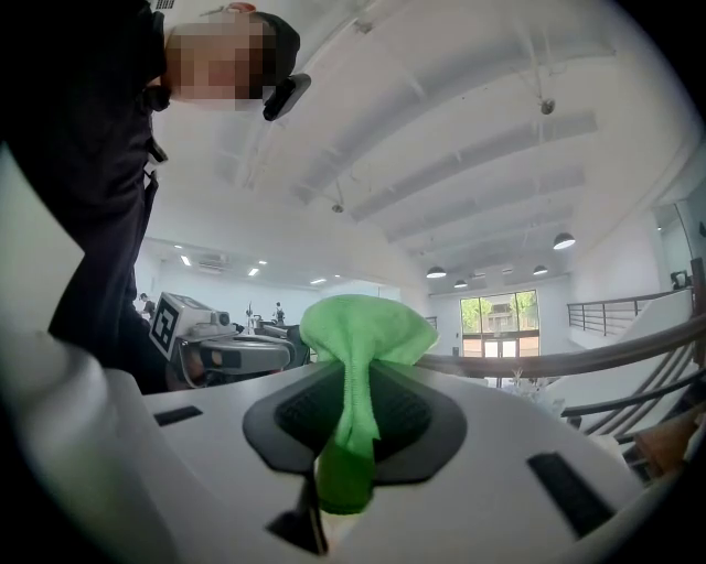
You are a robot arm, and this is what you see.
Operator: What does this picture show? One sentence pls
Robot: A gripper-mounted camera's view of a green cloth at the gripper's jaws, with a person on the left in a bright, white indoor space.
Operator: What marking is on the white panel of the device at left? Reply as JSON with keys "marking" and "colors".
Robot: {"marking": "square blocky fiducial-style tag", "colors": ["black", "white"]}
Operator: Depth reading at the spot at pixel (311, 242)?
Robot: Roughly 3.40 m.
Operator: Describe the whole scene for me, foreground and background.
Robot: A fisheye wrist view shows dark gripper jaws with a bunched green cloth between them, over a pale surface. A person in dark clothing with a blurred-out face leans in on the left, next to a grey and white device. Behind is a large white hall with a high curved ceiling, hanging lamps, railings and a tall window with greenery outside.
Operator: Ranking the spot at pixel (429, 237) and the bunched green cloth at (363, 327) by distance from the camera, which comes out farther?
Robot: The spot at pixel (429, 237), by depth.
